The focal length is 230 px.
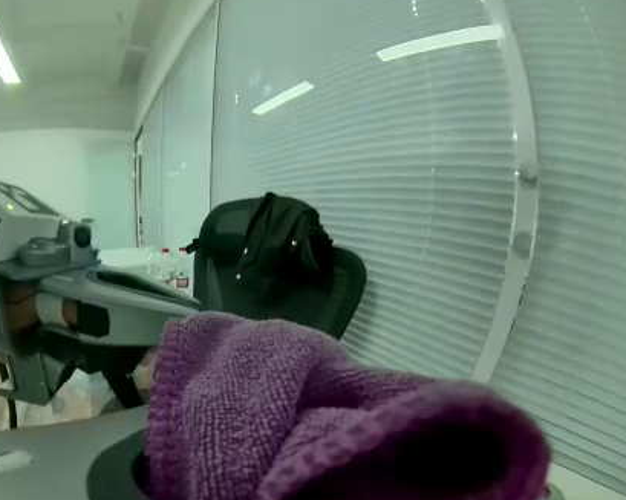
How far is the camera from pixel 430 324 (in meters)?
0.454

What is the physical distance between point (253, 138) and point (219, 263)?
1.610 feet

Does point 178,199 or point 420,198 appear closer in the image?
point 420,198

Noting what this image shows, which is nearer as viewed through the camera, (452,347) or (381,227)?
(452,347)

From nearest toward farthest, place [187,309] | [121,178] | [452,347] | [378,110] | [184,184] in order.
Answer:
[187,309] → [452,347] → [378,110] → [184,184] → [121,178]

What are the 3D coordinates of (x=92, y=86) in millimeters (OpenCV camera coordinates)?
(-3170, -2793, 2176)

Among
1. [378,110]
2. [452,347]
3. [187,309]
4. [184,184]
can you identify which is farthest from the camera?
[184,184]

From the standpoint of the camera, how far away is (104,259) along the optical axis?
1.250m

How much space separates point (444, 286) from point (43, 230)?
0.570 meters

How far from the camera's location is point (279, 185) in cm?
73.5

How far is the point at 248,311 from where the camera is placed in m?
0.583

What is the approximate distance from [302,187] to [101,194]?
12.471 feet

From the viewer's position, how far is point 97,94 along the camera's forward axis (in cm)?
226.4

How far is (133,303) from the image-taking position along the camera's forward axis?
98mm

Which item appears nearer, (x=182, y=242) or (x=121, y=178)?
(x=182, y=242)

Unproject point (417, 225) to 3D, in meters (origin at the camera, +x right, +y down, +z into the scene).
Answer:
(0.211, -0.051, 0.477)

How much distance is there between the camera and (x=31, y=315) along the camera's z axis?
0.074 m

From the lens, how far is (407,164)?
48.1 centimetres

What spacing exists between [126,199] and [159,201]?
2014 mm

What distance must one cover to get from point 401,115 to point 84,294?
59.3 cm

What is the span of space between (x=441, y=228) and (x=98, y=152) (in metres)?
4.293

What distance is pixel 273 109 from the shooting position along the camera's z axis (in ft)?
2.385

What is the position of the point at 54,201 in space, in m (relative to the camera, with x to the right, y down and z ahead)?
(-3.694, -0.890, 2.035)
